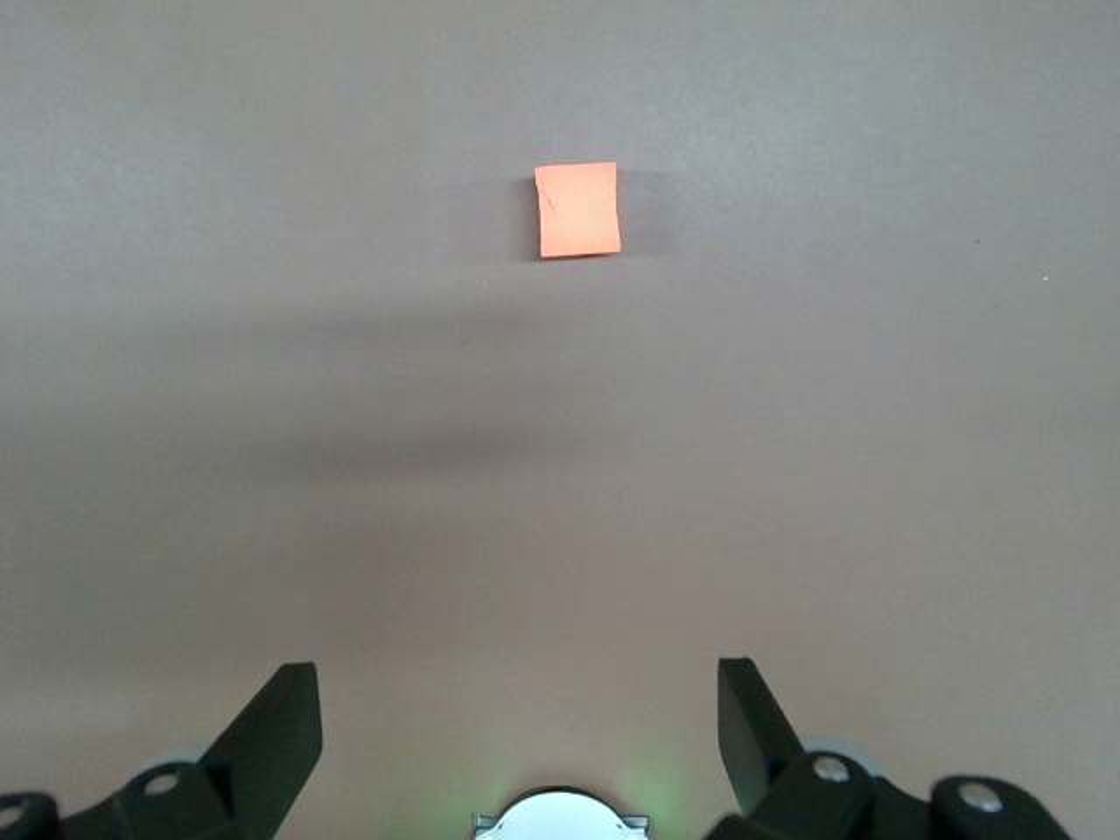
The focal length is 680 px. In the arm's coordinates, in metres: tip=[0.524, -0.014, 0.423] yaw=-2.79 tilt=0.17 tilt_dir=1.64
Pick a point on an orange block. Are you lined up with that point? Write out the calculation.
Orange block: at (578, 209)
Spot straight below the gripper: (569, 354)
Offset right in the picture: about 0.008 m
Offset up in the picture: about 0.117 m
Picture right, in the arm's axes = (cos(yaw), sin(yaw)) = (cos(-2.79), sin(-2.79)) = (-0.939, -0.344)
Picture up, in the arm's axes = (-sin(yaw), cos(yaw)) = (0.344, -0.939)
Move = offset right * picture right + offset up * picture up = 0.008 * (-0.939, -0.344) + 0.117 * (0.344, -0.939) = (0.033, -0.113) m
New position = tip + move = (0.524, -0.014) + (0.033, -0.113) = (0.557, -0.127) m
Length of the move = sqrt(0.033^2 + (-0.113)^2) = 0.118 m
Lined up (within 0.02 m)? 0.118 >= 0.02, so no
